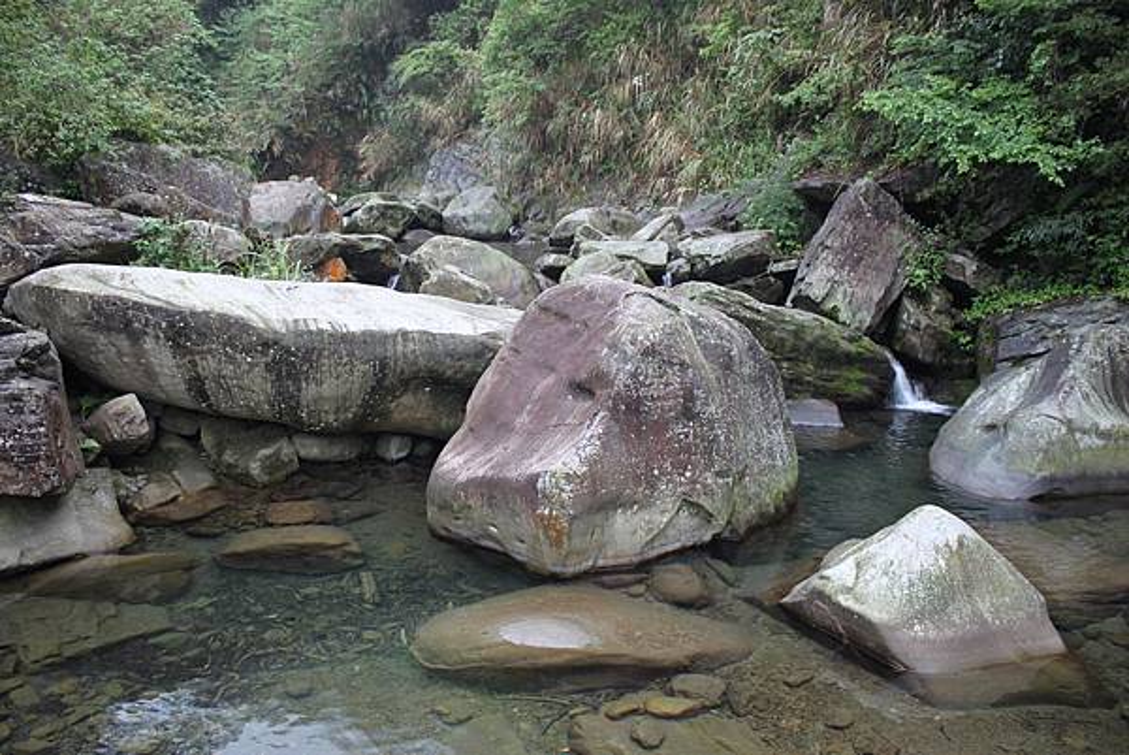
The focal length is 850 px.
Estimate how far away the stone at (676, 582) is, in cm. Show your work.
Edge pixels: (649, 586), (708, 586)
Actual size ≈ 30.5 cm
Size in the image = 708 - 649 = 59 px
Depth = focal length · actual size / size in the image = 850 · 30.5 / 59 = 439.4 cm
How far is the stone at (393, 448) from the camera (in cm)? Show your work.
Edge pixels: (373, 447), (413, 447)
Actual size ≈ 28.2 cm
Size in the image = 413 - 373 = 40 px
Depth = focal length · actual size / size in the image = 850 · 28.2 / 40 = 599.2 cm
